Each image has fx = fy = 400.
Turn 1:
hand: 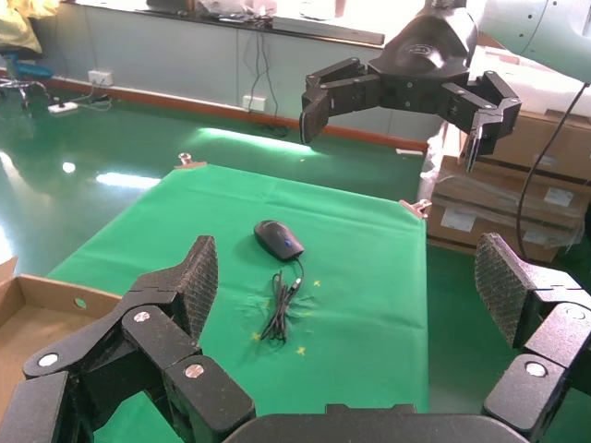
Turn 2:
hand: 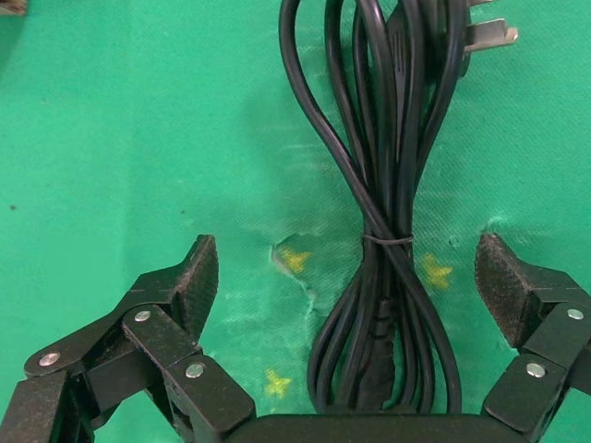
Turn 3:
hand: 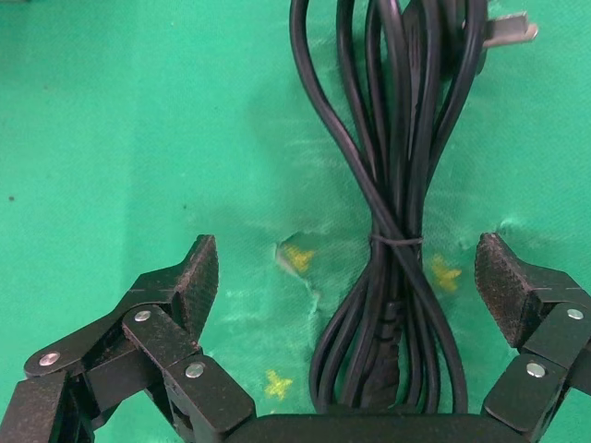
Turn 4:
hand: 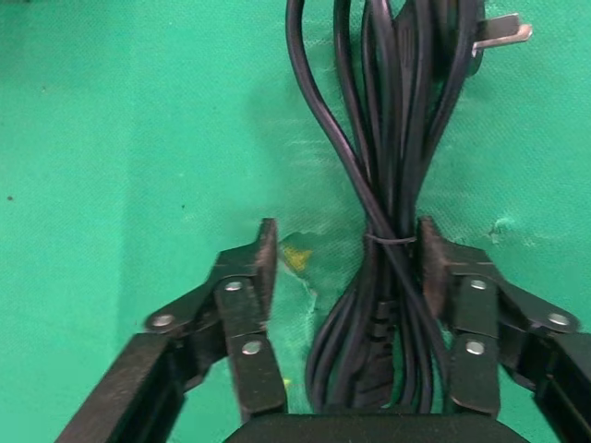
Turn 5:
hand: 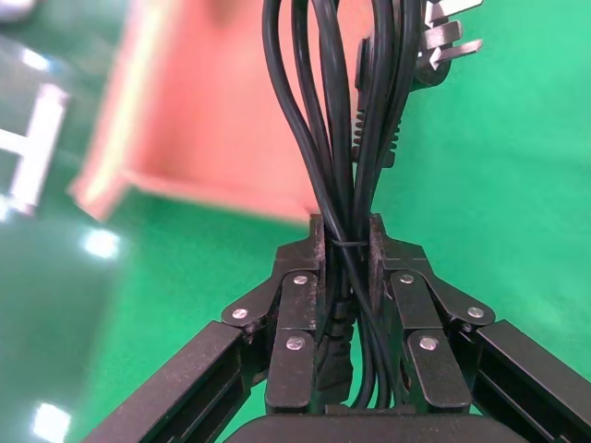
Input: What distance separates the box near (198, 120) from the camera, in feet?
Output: 1.2 feet
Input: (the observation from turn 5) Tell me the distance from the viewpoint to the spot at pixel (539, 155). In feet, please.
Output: 0.9 feet
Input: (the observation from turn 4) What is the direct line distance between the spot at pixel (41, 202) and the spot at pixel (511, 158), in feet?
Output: 0.8 feet
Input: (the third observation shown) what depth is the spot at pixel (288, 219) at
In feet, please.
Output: 0.6 feet
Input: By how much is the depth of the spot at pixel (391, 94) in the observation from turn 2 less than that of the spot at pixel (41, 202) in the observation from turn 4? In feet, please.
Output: 0.3 feet
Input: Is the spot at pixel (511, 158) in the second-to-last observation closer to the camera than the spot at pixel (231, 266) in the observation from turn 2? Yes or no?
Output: yes
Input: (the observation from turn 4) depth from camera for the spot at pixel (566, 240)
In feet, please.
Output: 0.5 feet
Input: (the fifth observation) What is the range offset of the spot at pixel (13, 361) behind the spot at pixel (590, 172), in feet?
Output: 0.8 feet
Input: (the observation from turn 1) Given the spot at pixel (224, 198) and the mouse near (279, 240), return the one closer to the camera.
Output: the mouse near (279, 240)
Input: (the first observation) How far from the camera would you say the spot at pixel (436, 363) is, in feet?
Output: 5.0 feet
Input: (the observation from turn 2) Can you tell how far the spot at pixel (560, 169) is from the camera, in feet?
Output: 0.5 feet
